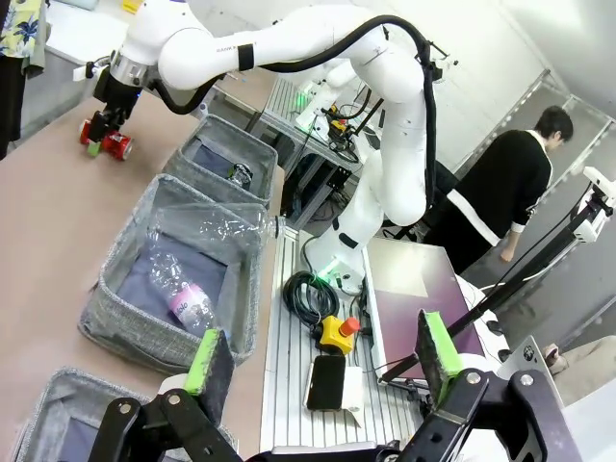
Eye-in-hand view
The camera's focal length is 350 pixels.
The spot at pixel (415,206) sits 79.9 centimetres from the camera.
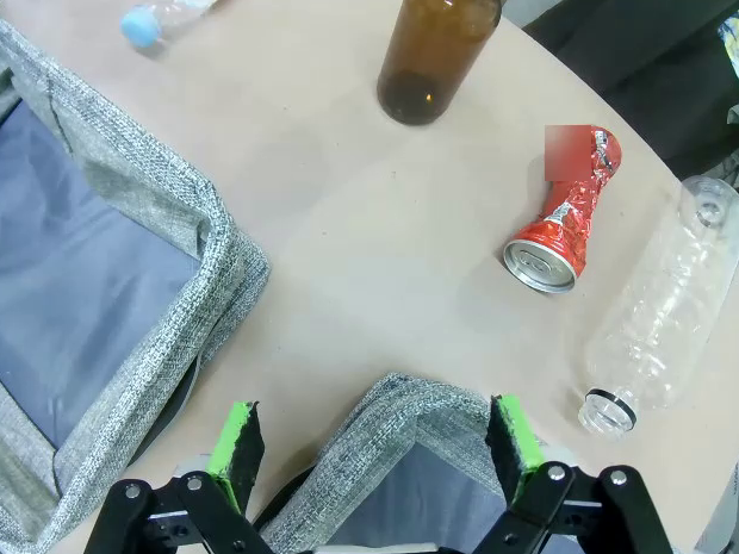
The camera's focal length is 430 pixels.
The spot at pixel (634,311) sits 30.4 centimetres from the camera.
